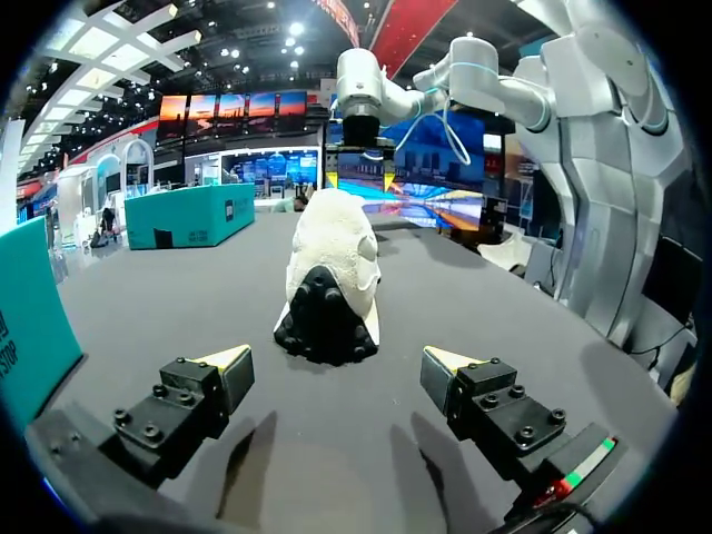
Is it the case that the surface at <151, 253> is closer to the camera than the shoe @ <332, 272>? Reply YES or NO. NO.
